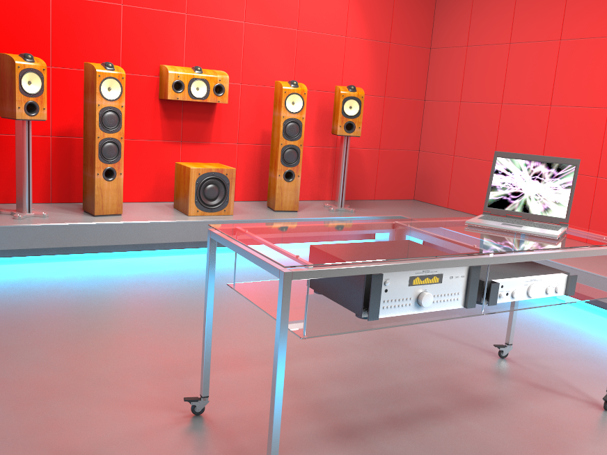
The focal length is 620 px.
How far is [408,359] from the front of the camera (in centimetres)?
285

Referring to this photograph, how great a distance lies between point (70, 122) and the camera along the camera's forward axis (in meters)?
4.56

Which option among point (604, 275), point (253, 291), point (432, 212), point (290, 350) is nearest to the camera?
point (253, 291)

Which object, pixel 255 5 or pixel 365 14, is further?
pixel 365 14

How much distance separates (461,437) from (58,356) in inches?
64.6

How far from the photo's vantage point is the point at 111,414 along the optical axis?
214cm

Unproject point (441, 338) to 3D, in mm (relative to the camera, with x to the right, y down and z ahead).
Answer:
(700, 563, 3147)

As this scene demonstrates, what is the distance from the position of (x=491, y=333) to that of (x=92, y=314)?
2066 millimetres

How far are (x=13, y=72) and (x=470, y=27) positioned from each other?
3.86 metres

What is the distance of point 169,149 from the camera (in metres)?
4.98

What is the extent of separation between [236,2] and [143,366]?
11.3 feet

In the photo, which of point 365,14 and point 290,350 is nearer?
point 290,350

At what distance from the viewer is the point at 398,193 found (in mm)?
6242

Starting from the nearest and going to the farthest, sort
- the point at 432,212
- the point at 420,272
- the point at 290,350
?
the point at 420,272
the point at 290,350
the point at 432,212

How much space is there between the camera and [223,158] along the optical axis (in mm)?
5229

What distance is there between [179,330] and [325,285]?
1202mm

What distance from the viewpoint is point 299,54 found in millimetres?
5382

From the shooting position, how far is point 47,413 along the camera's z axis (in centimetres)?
211

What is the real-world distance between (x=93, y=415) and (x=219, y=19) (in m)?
3.67

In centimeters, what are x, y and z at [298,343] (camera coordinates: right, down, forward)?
(-2, 55, 293)

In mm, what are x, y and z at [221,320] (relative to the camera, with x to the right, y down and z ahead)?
(-422, 475, 3150)

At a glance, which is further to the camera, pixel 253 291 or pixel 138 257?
pixel 138 257

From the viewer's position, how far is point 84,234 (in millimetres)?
4006
